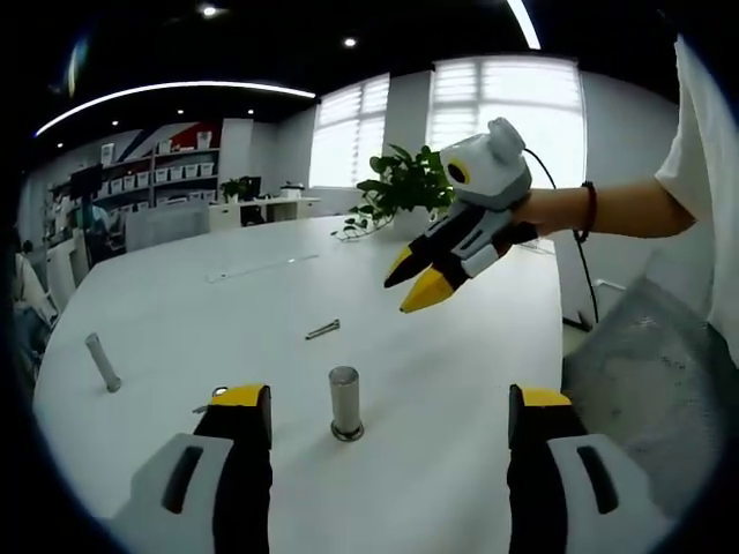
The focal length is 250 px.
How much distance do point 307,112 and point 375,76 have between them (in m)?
1.811

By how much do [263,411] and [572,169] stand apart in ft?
8.555

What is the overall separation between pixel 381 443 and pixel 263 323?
0.226m

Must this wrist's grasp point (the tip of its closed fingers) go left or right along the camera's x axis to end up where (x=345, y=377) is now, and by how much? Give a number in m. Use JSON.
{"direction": "left", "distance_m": 0.029}

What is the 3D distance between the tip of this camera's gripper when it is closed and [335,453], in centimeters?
8.9

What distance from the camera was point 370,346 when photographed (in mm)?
284

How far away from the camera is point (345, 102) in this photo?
317.5 centimetres

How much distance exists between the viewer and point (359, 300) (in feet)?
1.301

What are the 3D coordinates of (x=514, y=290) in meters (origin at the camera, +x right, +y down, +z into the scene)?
(0.293, 0.019, 0.505)

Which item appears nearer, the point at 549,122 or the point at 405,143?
the point at 549,122

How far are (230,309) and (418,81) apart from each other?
3279 mm

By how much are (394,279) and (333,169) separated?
398.7 centimetres

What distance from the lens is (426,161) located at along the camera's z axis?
0.843 meters

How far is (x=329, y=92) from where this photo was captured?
3269mm

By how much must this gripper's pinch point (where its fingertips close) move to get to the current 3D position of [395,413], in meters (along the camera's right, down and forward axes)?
(0.005, 0.058, 0.078)

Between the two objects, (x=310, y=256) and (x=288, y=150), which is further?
(x=288, y=150)

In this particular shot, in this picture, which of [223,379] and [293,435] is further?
[223,379]

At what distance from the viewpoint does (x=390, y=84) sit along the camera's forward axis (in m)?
2.527

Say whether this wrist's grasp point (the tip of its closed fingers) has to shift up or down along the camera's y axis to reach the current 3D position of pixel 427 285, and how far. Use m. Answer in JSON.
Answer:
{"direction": "up", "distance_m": 0.055}

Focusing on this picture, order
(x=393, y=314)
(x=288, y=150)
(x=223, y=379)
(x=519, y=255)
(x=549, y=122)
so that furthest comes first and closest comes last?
(x=288, y=150) > (x=549, y=122) > (x=519, y=255) > (x=393, y=314) > (x=223, y=379)

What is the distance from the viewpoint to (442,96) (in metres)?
2.218

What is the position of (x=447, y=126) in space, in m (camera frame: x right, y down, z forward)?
(0.696, -1.766, 2.314)

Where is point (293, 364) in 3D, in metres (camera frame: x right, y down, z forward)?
(-0.099, 0.089, 0.239)

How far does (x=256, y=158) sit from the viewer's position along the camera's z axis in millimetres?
4428

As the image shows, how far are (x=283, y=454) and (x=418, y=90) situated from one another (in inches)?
131.85

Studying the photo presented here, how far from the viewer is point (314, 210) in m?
3.333

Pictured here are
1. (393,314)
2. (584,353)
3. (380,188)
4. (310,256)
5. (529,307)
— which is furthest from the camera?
(380,188)
